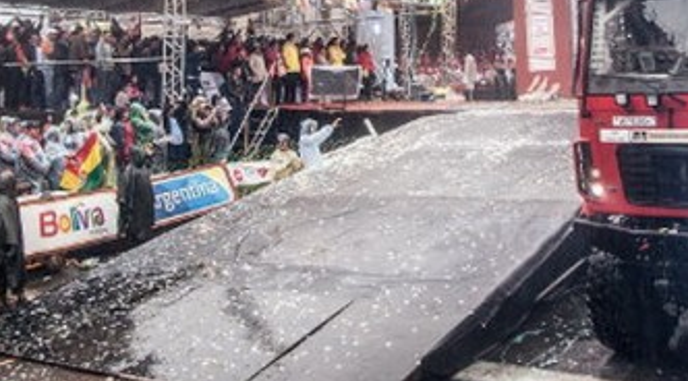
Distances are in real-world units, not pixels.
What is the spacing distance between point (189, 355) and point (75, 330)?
1.61m

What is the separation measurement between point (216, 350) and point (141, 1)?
18865 millimetres

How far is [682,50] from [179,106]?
1445 centimetres

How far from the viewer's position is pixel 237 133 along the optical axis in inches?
846

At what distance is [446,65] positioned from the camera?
3036cm

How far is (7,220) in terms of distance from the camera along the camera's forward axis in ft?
35.3

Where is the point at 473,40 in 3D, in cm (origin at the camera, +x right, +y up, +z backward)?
(548, 636, -3502)

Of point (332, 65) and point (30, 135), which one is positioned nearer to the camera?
point (30, 135)

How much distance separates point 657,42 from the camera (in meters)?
6.67

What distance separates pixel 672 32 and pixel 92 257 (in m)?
10.4

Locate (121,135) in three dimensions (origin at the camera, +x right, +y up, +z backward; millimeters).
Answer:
(-4510, 1132, -17124)

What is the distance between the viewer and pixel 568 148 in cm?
1154

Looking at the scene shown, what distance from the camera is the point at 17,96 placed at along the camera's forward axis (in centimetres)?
1946

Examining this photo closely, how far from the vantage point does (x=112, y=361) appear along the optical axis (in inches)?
306

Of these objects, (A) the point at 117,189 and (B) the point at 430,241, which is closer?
(B) the point at 430,241

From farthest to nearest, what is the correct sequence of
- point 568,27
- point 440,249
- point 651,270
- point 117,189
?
point 568,27 → point 117,189 → point 440,249 → point 651,270

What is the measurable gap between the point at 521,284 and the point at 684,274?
1.95 metres

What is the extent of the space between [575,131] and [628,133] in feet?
19.0

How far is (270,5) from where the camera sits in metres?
26.6

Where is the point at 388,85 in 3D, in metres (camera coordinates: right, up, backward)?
(1.41, 3.32, -26.38)

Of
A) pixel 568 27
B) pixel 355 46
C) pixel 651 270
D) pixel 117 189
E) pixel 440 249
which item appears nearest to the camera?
pixel 651 270

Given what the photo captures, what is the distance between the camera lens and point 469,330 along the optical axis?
749 cm
